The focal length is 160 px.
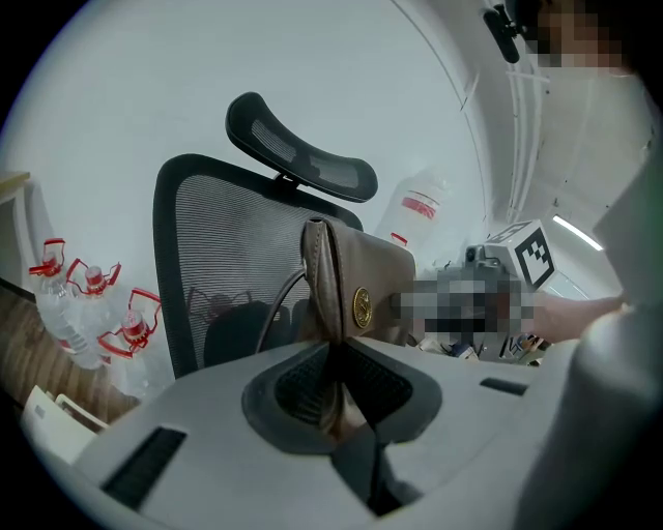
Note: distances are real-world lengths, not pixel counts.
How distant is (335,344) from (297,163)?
1.083 feet

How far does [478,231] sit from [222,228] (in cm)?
381.5

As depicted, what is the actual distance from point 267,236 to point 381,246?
263mm

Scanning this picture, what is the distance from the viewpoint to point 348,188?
353 mm

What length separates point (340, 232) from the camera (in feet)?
0.354

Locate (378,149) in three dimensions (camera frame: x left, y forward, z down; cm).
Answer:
(-22.0, 64.8, -55.6)

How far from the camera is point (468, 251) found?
0.165m

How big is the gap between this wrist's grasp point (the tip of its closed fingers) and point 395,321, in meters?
0.070

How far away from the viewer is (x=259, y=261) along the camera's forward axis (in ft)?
0.994

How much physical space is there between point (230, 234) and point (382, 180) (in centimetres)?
77.6

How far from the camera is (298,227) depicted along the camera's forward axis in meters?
0.377

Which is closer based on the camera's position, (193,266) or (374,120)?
(193,266)

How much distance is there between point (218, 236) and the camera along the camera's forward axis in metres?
0.253

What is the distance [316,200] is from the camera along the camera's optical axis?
0.418 metres

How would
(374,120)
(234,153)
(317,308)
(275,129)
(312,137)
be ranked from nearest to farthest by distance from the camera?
(317,308) < (275,129) < (234,153) < (312,137) < (374,120)

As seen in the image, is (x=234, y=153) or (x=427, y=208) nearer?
(x=234, y=153)

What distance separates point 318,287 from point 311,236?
0.034 meters

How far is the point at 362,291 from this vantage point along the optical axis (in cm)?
12.4

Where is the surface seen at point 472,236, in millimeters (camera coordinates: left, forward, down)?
(-2583, 2309, -498)

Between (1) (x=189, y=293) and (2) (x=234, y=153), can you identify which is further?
(2) (x=234, y=153)

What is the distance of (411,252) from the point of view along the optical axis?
83.3 centimetres

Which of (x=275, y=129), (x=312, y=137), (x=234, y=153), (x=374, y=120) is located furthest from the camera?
(x=374, y=120)

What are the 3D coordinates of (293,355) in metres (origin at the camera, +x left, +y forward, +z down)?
(0.022, 0.079, 0.052)

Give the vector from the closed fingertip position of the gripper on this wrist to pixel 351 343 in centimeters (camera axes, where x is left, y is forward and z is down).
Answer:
(-0.4, -1.3, 0.0)

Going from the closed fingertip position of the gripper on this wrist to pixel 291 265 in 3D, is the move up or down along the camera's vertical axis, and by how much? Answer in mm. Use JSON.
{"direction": "up", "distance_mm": 48}

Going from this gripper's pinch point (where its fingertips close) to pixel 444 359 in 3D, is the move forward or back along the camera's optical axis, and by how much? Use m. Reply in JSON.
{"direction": "back", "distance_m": 0.048}

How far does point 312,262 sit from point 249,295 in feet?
0.790
